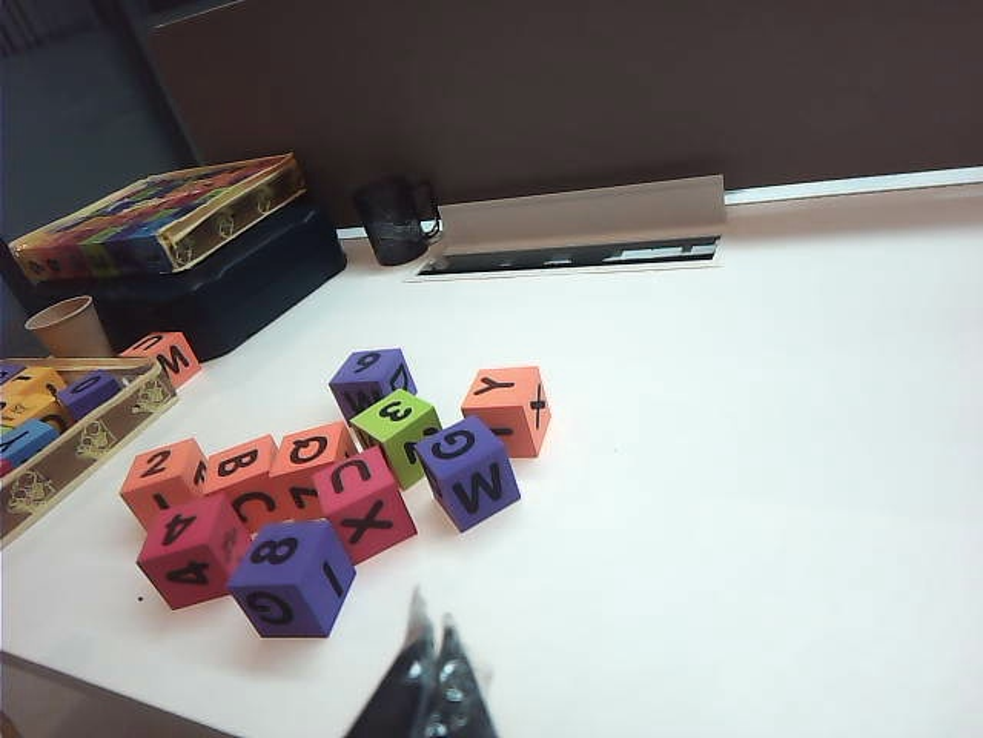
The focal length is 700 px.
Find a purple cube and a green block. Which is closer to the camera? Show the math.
Purple cube: at (466, 460), depth ≈ 46.6 cm
Green block: at (401, 418), depth ≈ 52.9 cm
Depths: 46.6 < 52.9
Closer: purple cube
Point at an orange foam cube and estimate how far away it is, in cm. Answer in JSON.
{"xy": [169, 346], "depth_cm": 78.3}
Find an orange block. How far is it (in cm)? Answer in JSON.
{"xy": [165, 477], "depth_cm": 54.5}
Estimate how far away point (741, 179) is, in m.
0.787
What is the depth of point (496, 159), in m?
0.886
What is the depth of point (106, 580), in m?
0.540
